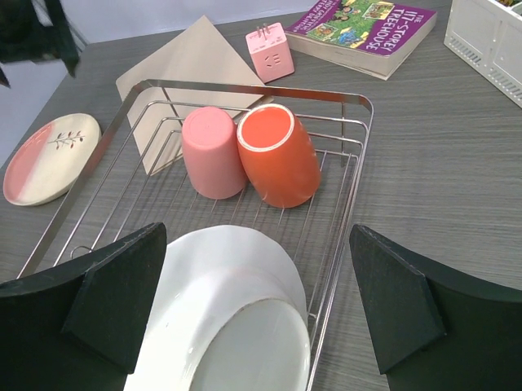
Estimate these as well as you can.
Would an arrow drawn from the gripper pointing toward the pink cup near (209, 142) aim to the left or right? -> left
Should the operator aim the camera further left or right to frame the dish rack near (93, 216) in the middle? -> left
